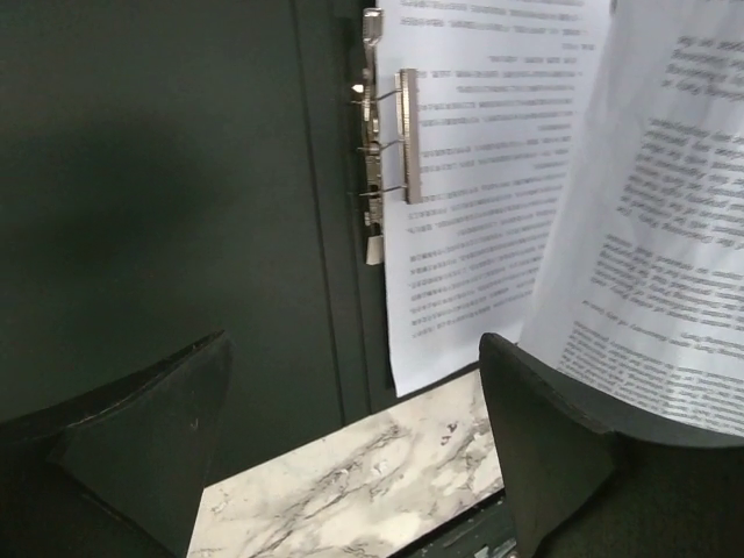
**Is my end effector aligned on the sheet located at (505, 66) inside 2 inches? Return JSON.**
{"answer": false}

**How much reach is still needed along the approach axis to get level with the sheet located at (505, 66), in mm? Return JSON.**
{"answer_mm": 210}

